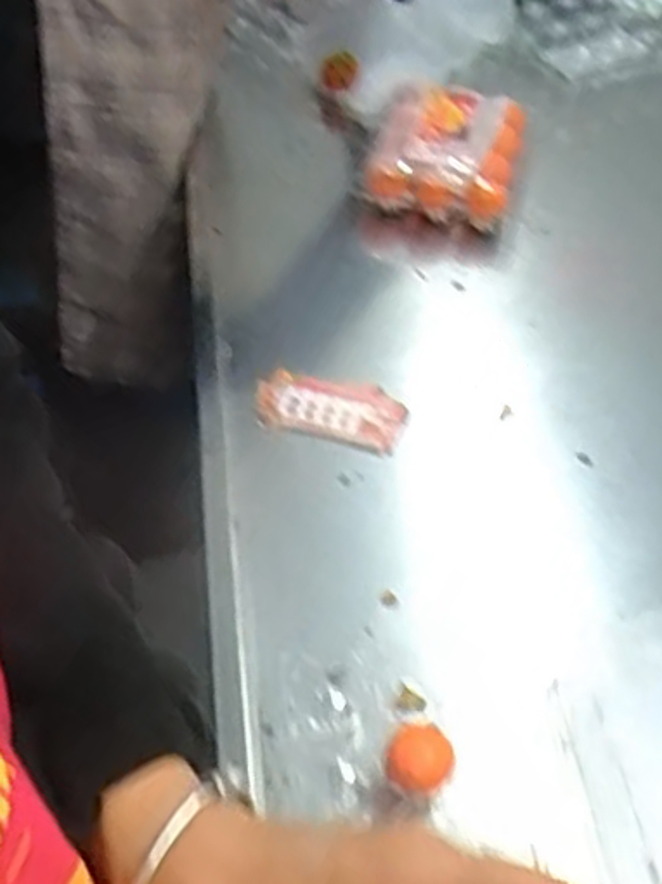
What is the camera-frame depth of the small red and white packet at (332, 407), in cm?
80.3
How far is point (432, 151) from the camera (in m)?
0.95
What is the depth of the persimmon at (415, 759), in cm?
59.7
